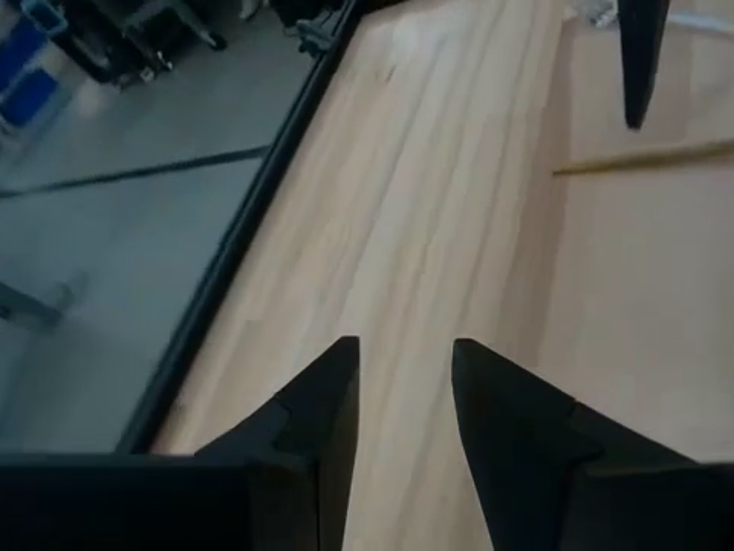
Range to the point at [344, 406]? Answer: That's 78 millimetres.
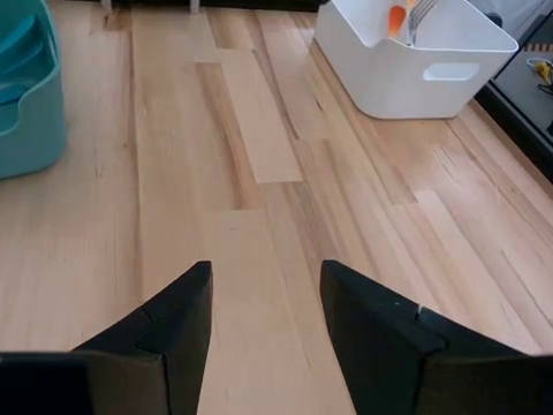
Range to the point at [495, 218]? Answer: That's 343 millimetres.
